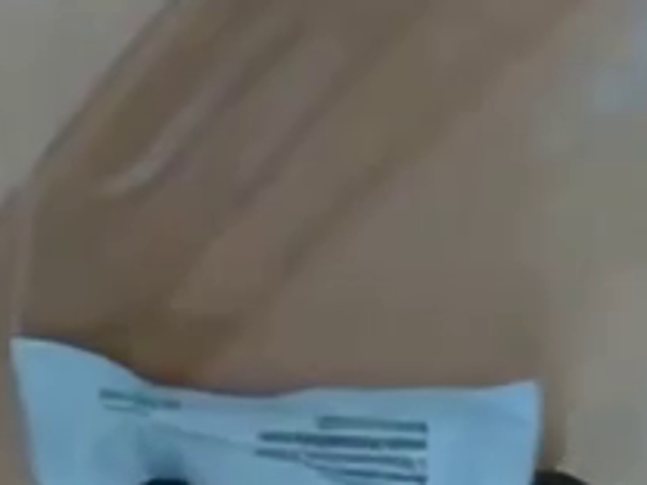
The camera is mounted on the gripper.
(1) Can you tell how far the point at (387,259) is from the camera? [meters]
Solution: 0.089
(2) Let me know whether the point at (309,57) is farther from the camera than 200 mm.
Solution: nope
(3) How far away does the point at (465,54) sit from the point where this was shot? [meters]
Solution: 0.081
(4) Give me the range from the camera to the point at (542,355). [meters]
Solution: 0.095
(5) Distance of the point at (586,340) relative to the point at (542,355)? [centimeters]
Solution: 0.4
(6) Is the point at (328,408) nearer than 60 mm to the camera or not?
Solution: nope
